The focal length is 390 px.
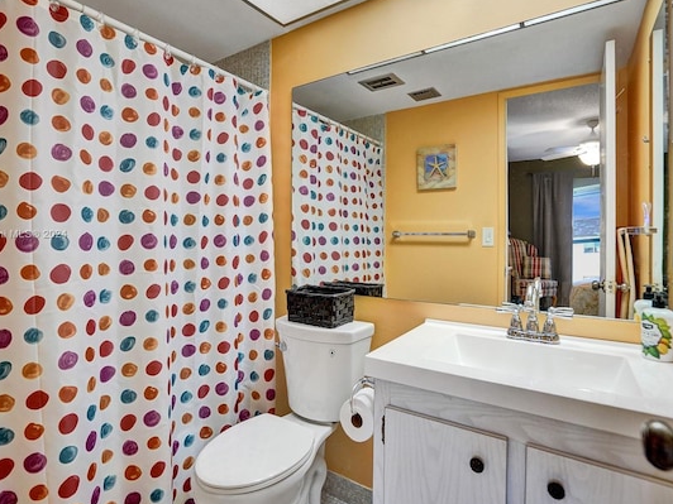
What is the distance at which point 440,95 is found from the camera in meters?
1.55

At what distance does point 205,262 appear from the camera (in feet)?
5.69

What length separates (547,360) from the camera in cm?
125

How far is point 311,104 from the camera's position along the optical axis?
1875 millimetres

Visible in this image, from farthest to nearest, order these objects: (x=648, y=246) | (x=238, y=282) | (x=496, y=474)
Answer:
(x=238, y=282), (x=648, y=246), (x=496, y=474)

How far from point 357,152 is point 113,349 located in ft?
4.25

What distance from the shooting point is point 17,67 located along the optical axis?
3.55 ft

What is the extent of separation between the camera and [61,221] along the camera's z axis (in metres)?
1.19

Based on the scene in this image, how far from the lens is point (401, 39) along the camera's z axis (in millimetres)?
1596

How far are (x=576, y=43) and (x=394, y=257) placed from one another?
979 millimetres

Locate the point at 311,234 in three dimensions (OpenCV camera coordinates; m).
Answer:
(-0.13, -0.09, 1.96)

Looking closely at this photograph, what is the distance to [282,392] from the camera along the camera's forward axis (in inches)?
79.3

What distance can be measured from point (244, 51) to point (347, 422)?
1.94m

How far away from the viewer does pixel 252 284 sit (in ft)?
6.32

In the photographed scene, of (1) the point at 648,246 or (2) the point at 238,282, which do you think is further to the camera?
(2) the point at 238,282

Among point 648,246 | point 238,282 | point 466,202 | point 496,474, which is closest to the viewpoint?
point 496,474

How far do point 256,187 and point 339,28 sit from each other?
846 mm

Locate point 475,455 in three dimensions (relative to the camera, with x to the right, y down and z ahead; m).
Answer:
(0.35, 0.51, 1.03)

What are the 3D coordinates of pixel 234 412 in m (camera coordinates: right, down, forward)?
(-0.50, 0.77, 1.87)

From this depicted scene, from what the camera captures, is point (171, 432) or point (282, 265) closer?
point (171, 432)

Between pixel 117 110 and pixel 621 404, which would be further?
pixel 117 110

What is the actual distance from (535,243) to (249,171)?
130cm

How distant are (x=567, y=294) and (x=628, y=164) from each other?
450 millimetres
